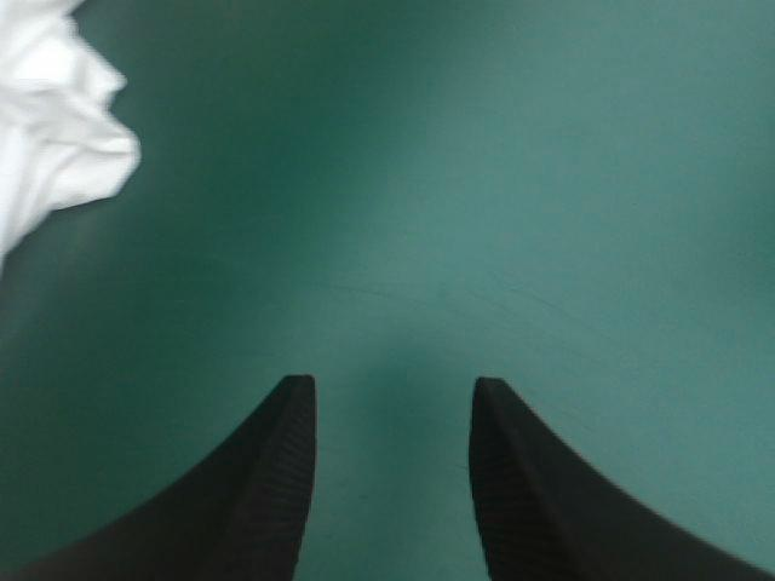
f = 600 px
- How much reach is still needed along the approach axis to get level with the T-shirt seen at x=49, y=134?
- 0.249 m
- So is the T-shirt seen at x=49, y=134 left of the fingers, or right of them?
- Left
